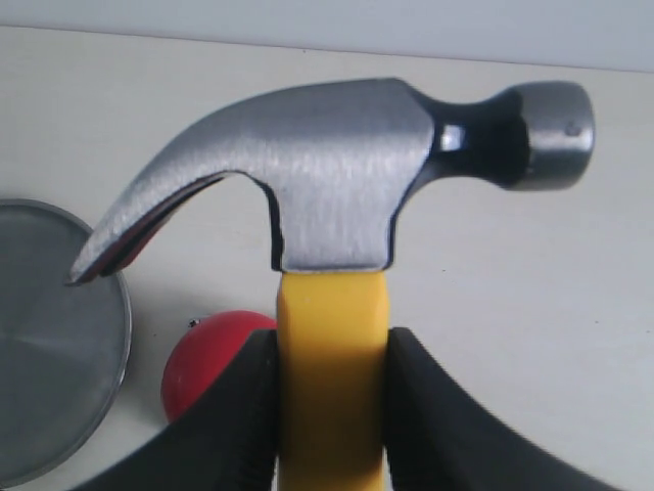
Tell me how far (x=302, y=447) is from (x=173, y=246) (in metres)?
0.312

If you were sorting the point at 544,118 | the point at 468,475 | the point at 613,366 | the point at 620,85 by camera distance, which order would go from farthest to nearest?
the point at 620,85
the point at 613,366
the point at 544,118
the point at 468,475

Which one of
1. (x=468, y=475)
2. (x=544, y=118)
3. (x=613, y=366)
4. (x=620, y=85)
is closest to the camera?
(x=468, y=475)

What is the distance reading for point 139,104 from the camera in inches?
16.49

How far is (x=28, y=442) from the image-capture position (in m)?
0.357

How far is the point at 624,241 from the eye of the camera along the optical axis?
0.351 m

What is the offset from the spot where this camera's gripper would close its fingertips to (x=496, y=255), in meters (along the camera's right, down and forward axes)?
(0.120, -0.012, 0.239)

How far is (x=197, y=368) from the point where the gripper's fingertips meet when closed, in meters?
0.197

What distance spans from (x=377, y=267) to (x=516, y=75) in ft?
1.124

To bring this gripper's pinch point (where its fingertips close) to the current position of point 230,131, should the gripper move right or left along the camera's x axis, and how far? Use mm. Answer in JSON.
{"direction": "left", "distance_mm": 19}

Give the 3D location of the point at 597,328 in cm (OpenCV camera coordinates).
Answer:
(18.2, 6.9, 34.1)

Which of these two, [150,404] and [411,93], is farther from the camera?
[150,404]

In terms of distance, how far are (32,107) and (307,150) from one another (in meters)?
0.428

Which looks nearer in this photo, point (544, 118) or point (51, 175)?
point (544, 118)

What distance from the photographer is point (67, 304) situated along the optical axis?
380 millimetres

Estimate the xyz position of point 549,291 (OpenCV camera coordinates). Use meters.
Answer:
(0.154, 0.045, 0.350)

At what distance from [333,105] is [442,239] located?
0.290 metres

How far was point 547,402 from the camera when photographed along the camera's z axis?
336 mm

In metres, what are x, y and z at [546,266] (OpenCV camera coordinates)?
(0.154, 0.029, 0.354)

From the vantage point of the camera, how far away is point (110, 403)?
14.05 inches

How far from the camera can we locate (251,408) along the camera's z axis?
0.083 meters

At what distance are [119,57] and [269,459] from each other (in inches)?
16.30

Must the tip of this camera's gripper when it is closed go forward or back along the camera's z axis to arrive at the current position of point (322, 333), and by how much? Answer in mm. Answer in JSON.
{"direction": "back", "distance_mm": 25}

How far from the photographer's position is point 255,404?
85 mm

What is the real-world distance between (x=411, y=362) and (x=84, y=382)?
1.109 feet

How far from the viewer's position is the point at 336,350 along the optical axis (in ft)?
0.315
